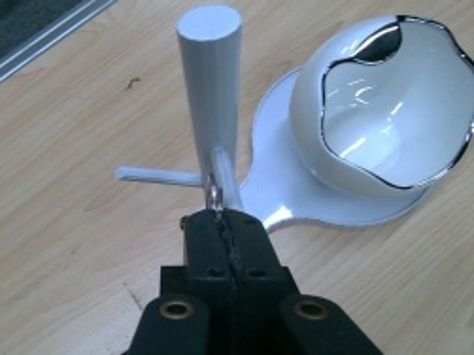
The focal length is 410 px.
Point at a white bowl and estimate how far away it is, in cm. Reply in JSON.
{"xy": [389, 91], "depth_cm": 35.3}
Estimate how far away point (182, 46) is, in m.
0.133
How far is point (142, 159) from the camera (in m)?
0.398
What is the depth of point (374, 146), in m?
0.365
